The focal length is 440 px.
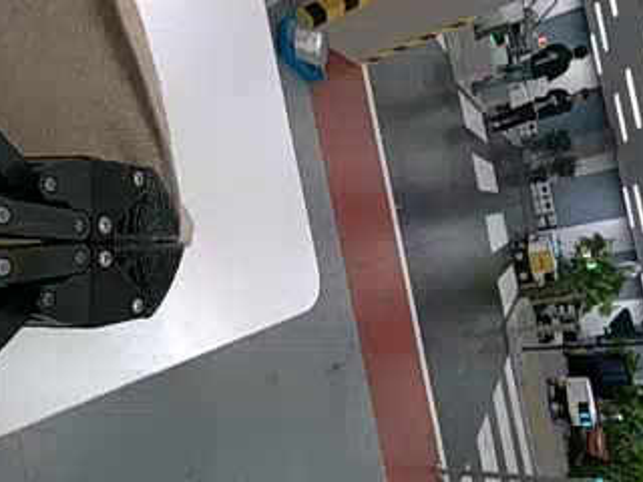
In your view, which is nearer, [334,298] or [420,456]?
[334,298]

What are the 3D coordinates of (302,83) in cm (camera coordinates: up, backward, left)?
(82.8, -228.6, 9.9)

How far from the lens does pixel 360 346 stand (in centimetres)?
230.9

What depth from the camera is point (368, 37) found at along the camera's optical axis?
2.593 m

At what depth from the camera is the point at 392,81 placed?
3.713m

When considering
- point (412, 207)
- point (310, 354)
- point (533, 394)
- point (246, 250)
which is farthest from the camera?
point (533, 394)

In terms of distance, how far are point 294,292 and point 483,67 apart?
271.42 inches

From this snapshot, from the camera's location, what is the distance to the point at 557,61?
22.402 feet

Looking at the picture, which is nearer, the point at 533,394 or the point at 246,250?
the point at 246,250

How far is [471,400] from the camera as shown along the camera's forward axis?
3938 millimetres

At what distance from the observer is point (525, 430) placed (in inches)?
226.70

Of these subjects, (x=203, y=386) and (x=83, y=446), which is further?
(x=203, y=386)

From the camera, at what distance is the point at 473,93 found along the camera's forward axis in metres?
7.269

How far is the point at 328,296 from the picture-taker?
83.88 inches

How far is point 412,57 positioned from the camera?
4451 mm

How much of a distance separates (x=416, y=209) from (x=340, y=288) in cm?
162.7

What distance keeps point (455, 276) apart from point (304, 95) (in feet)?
8.763

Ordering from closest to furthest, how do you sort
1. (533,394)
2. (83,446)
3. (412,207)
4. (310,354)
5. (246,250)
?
(246,250)
(83,446)
(310,354)
(412,207)
(533,394)

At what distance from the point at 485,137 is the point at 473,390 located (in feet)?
16.934

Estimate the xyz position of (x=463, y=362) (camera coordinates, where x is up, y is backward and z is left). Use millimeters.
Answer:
(-1114, -3967, -1298)

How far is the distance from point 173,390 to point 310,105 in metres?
1.605

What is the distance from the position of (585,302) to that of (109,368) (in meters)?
9.007

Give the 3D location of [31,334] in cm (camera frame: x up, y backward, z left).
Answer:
(-5.0, -23.5, 15.6)
